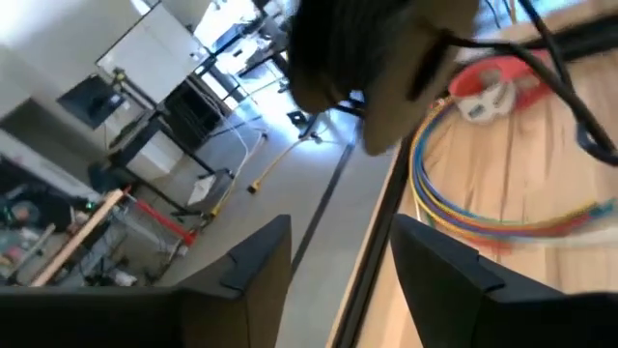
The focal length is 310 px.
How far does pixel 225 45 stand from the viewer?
12.538ft

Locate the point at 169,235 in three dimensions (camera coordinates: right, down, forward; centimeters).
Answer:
(-136.4, 55.7, 297.5)

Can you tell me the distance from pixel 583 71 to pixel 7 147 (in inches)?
158.02

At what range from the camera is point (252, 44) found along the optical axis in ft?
8.16

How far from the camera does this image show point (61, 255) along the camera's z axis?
2089 millimetres

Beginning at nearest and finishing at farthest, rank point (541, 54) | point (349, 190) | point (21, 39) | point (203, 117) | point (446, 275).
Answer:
1. point (446, 275)
2. point (541, 54)
3. point (349, 190)
4. point (21, 39)
5. point (203, 117)

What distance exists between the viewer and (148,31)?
11.828 ft

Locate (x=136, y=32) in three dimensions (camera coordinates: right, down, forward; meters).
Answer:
(-2.007, -1.656, 3.537)

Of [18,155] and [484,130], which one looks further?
[18,155]

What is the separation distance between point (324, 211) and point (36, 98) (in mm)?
3408

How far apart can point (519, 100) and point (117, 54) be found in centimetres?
408.3

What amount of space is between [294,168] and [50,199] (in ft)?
6.58

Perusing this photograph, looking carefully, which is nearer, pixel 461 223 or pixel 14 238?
pixel 461 223

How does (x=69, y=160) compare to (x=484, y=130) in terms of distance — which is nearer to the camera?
(x=484, y=130)

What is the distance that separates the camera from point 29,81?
3189mm

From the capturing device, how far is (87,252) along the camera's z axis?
2.56 m

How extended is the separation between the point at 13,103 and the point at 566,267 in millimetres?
4409

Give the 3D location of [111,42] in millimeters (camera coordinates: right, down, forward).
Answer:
(-2314, -1558, 3564)

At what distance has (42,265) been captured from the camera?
2148mm

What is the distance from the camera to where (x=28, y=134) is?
3.18m

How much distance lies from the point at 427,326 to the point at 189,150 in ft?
11.59

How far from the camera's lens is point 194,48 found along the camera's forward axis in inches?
154.01

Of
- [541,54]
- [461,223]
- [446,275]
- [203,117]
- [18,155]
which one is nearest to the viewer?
[446,275]
